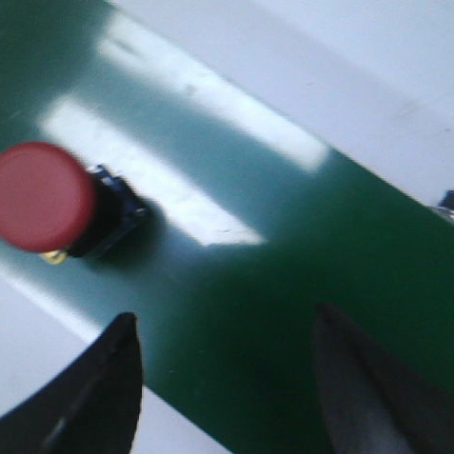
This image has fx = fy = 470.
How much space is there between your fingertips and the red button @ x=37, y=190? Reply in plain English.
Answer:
Straight-line range from the fingertips to the red button @ x=37, y=190: 2.6 inches.
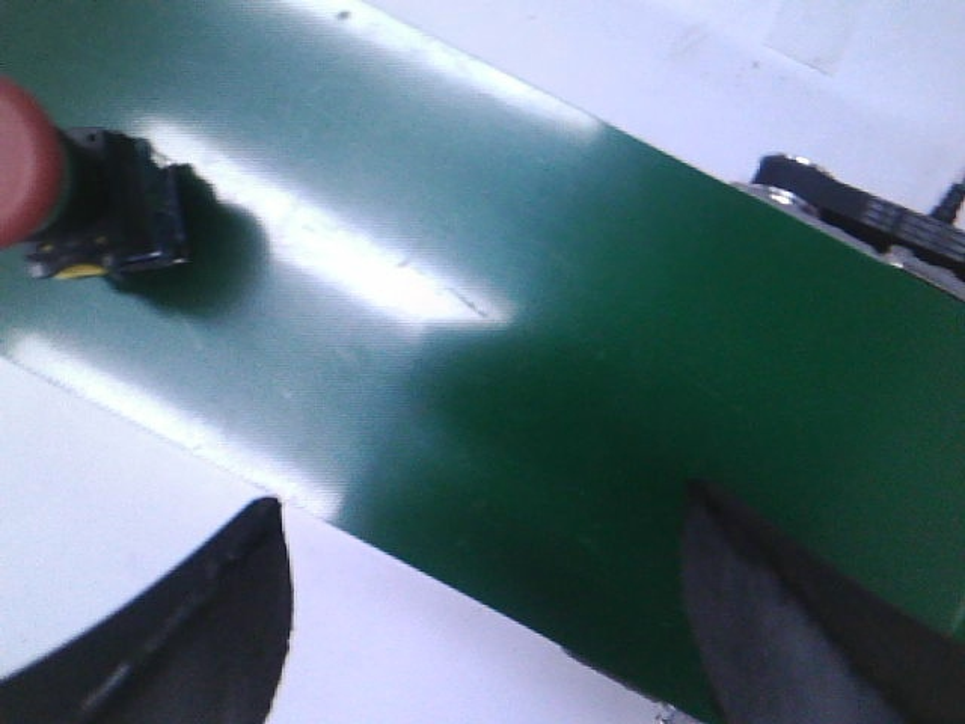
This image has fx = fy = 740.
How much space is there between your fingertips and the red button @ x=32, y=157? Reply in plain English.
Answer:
Straight-line range from the fingertips to the red button @ x=32, y=157: 3.5 inches.
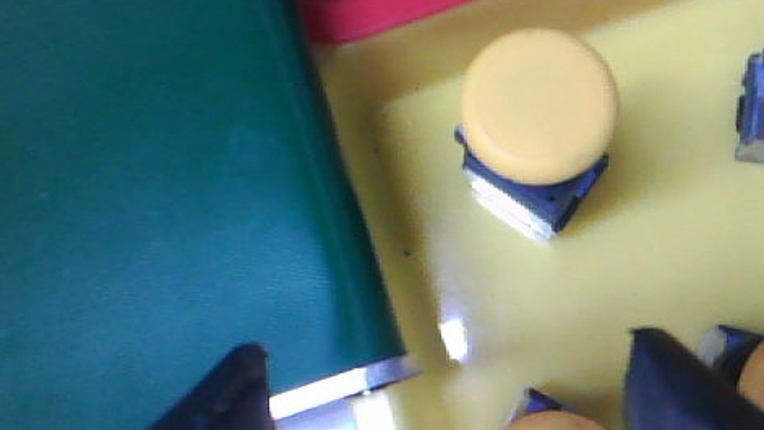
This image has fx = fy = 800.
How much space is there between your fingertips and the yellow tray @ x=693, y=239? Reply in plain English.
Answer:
Straight-line range from the fingertips to the yellow tray @ x=693, y=239: 6.2 inches.
